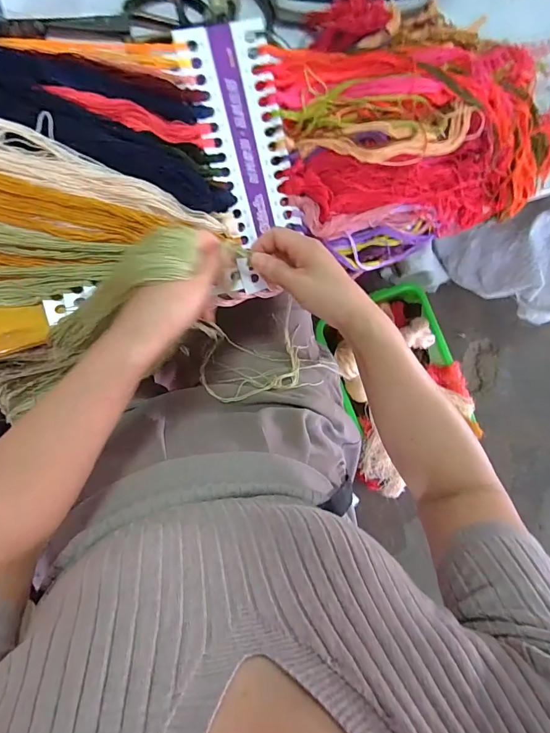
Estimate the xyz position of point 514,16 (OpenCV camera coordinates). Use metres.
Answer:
(0.315, -0.462, 0.539)

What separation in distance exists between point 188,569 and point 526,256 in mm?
942

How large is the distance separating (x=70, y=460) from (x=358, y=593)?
0.785 feet

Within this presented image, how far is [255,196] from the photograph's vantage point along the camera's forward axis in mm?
421

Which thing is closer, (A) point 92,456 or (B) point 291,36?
(A) point 92,456

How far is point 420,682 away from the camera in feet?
0.661

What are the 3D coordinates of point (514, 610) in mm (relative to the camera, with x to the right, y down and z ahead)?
(152, 155, 256)

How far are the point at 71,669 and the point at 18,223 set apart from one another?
0.373m

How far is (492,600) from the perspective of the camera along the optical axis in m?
0.267

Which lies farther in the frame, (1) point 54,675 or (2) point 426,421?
(2) point 426,421

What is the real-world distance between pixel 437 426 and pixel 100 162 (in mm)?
410

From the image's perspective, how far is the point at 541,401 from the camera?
126.2 cm

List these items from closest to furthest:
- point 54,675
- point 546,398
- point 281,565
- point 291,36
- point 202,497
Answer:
point 54,675, point 281,565, point 202,497, point 291,36, point 546,398

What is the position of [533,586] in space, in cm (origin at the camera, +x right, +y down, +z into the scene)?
(17.3, 14.8, 27.0)

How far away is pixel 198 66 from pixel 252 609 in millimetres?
456

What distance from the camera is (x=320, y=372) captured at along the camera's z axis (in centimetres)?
57.9

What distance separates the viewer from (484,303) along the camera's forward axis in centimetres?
120.1

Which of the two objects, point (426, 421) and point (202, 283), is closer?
point (202, 283)

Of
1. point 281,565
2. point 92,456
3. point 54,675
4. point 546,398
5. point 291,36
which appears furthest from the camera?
point 546,398

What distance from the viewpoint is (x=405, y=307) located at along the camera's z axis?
101.3cm

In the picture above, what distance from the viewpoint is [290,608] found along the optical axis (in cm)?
23.6

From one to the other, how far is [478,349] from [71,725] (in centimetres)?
126.9

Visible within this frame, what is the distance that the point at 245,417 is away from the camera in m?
0.485
